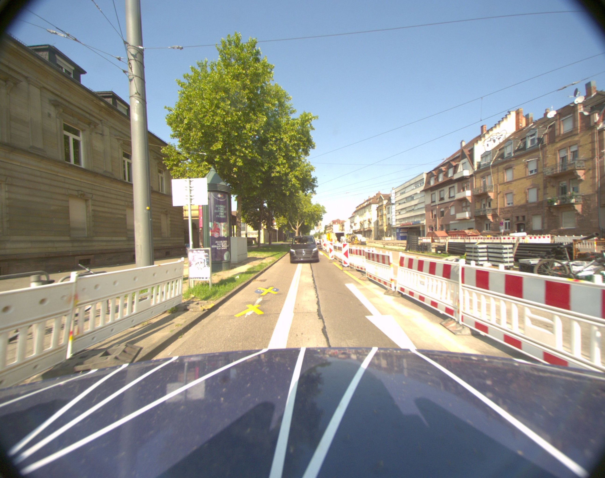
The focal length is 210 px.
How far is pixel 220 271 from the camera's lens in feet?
34.2

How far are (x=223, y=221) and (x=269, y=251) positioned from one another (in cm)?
1505

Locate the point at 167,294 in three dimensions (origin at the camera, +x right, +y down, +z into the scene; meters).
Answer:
(-2.66, 1.04, 4.14)

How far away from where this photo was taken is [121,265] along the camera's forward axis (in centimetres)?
1380

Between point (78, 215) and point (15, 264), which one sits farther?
point (78, 215)

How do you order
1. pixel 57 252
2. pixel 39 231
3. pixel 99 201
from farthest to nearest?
pixel 99 201, pixel 57 252, pixel 39 231

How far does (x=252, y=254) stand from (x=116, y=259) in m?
10.1

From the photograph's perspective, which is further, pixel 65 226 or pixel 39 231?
pixel 65 226

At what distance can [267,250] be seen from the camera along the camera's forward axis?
2743 cm

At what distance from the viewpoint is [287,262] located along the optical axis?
15.8m

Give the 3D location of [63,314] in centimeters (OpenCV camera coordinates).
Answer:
(-265, 80, 234)

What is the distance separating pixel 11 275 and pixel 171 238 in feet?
34.6

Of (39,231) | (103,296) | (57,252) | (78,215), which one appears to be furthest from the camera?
(78,215)

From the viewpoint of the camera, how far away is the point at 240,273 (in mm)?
10512

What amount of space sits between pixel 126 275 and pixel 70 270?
3696 millimetres

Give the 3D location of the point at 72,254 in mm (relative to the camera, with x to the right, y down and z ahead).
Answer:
(-11904, 687, 10954)

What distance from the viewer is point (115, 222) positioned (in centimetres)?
1355

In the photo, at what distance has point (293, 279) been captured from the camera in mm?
9002

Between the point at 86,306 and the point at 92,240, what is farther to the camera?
the point at 92,240

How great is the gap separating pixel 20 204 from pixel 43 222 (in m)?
1.00

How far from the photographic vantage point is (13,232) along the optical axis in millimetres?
8861

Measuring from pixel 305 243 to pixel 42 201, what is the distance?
14027 millimetres

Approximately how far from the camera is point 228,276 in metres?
9.92
